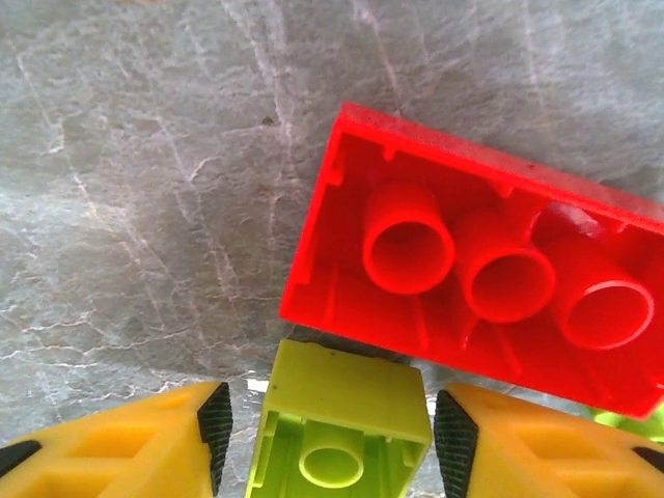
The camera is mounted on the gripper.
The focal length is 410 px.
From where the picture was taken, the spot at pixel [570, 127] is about 6.9 centimeters away.
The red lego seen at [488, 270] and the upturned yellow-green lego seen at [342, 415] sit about 3.7 centimeters from each other.
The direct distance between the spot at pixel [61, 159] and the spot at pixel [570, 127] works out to 9.4 centimeters.
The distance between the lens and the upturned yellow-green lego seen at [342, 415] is 7.4 centimeters.
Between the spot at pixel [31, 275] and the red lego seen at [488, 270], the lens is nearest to the red lego seen at [488, 270].
